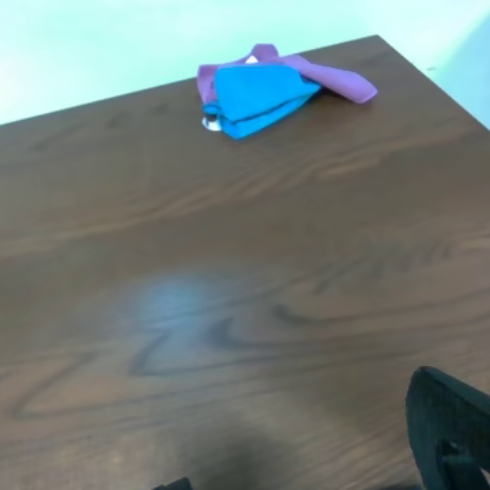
To blur out the part of the purple cloth located at (340, 80) for privacy, which half of the image should I blur, left or right?

right

If the robot grabbed at the view's centre and missed the purple cloth located at (340, 80), on which side of the purple cloth located at (340, 80) did that attempt land, right or left?

left

